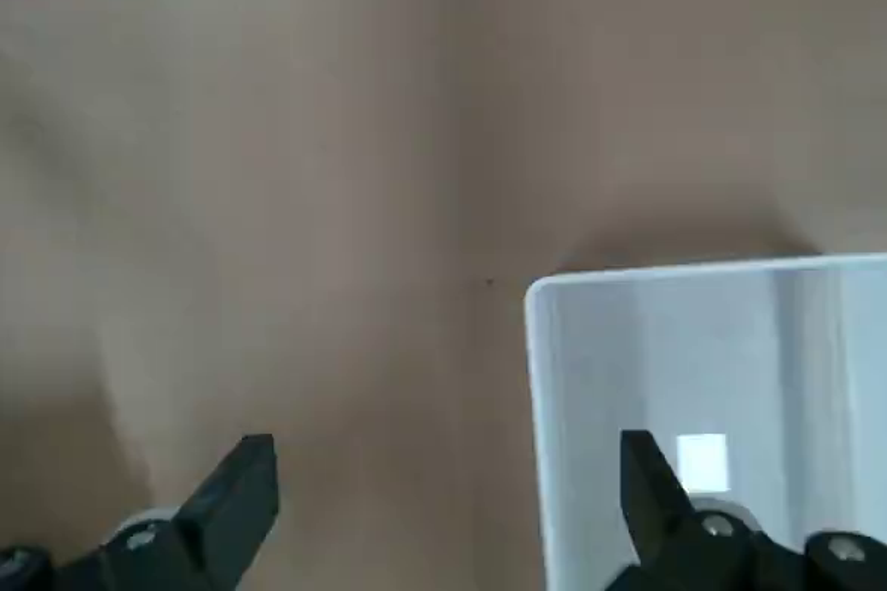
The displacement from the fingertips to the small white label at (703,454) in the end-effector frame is 17 centimetres to the right, 15 centimetres down and 28 centimetres forward.
